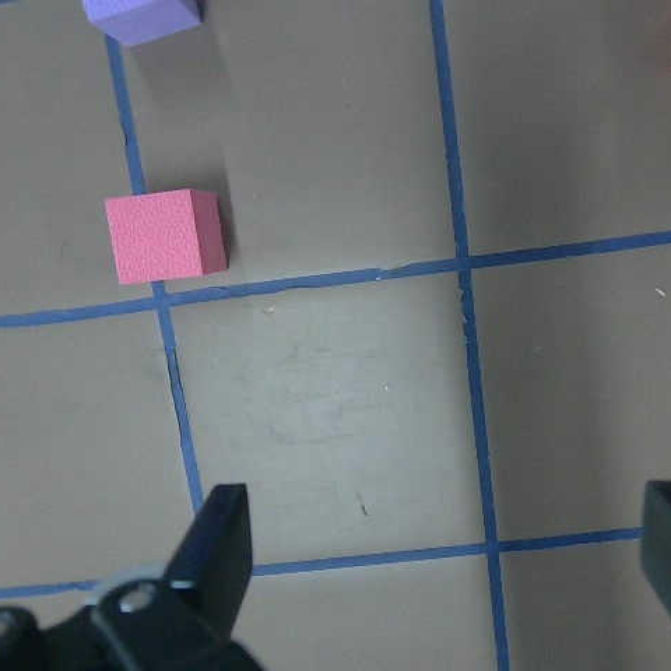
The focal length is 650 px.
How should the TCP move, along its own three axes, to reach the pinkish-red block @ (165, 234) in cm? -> left: 17.7, up: 4.5, forward: 29.9
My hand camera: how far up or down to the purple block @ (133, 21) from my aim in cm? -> up: 18.6
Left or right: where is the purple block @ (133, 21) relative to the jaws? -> left
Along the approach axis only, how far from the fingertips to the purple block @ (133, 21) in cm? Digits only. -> 32.1
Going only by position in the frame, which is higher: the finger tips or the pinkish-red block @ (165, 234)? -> the pinkish-red block @ (165, 234)
